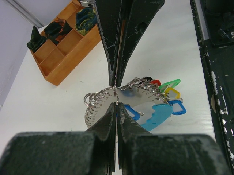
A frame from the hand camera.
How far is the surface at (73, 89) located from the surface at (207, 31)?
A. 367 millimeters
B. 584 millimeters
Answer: A.
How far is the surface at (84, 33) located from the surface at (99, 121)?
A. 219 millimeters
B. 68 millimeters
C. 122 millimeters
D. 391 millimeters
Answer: D.
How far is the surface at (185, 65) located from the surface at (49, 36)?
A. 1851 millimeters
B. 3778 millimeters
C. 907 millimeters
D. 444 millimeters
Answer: D.
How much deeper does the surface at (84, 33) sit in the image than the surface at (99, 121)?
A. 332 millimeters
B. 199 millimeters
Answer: A.
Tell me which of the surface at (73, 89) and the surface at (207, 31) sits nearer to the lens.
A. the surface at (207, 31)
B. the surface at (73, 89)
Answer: A.
